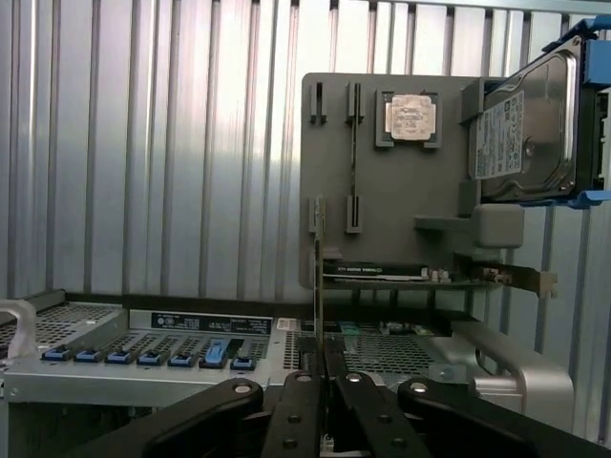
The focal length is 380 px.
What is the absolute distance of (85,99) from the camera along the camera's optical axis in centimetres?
38.0

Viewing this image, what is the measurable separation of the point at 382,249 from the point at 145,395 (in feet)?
0.807

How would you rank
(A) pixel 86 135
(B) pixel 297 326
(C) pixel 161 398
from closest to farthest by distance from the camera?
(C) pixel 161 398, (B) pixel 297 326, (A) pixel 86 135

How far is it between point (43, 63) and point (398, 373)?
44.2cm

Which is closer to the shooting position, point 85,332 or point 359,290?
point 85,332

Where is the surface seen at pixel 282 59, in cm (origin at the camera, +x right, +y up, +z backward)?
(-2.3, 17.7, -38.1)

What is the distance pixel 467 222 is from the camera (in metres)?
0.265

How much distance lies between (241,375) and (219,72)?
29.6cm

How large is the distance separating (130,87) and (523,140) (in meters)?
0.365

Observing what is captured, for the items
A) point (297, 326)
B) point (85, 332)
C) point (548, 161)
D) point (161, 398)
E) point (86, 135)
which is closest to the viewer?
point (161, 398)

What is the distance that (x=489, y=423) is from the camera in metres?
0.084

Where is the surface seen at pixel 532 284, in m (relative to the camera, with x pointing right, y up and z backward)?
(0.168, -0.038, -0.275)

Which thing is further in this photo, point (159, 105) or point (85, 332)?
point (159, 105)

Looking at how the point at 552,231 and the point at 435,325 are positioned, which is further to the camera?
the point at 552,231

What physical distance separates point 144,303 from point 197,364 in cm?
15.1

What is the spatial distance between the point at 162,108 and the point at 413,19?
273 mm

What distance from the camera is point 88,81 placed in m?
0.379

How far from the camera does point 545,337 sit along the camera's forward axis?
39.7cm

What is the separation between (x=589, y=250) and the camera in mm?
397

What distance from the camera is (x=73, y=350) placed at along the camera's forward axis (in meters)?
0.252

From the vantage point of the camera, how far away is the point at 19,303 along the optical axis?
25.0 centimetres

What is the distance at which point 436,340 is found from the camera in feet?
1.076

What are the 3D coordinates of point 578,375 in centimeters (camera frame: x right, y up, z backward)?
(29.5, -15.3, -40.0)
